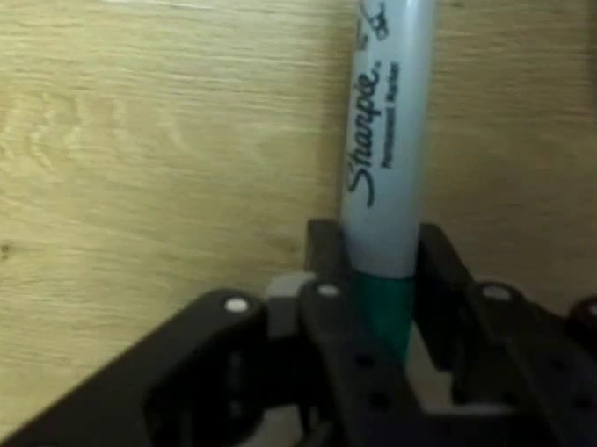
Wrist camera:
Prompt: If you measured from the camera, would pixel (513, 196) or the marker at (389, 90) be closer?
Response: the marker at (389, 90)

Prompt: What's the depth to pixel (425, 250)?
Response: about 6.2 inches

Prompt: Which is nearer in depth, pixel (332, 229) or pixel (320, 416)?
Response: pixel (320, 416)

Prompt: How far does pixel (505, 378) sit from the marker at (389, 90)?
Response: about 2.8 inches

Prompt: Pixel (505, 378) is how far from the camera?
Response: about 4.3 inches

